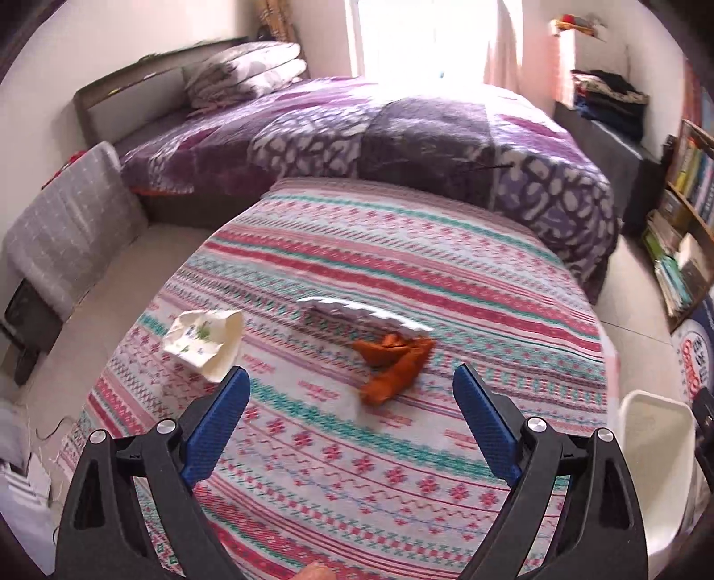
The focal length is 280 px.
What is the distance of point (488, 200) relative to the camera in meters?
0.432

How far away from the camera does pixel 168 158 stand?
70.4 centimetres

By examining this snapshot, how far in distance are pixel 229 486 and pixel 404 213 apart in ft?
1.348

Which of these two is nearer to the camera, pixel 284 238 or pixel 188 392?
pixel 188 392

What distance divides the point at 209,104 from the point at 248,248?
1.598 m

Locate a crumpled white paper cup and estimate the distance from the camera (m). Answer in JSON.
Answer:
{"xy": [205, 341], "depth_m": 0.254}

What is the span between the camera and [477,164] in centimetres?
41.6

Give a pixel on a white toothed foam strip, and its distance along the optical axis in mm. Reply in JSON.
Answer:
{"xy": [364, 312], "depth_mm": 270}

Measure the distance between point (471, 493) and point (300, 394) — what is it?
0.179 m

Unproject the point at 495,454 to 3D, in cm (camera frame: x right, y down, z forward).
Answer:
(4.7, 5.2, 6.9)

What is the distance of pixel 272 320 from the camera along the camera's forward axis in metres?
0.300

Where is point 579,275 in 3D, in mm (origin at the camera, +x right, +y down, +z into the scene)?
(428, -37, 383)

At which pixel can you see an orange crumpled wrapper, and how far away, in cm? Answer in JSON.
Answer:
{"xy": [395, 362], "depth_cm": 24.1}

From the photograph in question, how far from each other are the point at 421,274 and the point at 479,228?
5.66 inches

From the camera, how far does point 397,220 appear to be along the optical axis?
38.6 cm

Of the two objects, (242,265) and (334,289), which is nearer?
(334,289)

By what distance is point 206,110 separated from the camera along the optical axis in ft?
4.150

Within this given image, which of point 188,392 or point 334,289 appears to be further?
point 334,289

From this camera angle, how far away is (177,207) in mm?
871

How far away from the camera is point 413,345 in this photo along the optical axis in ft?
0.801
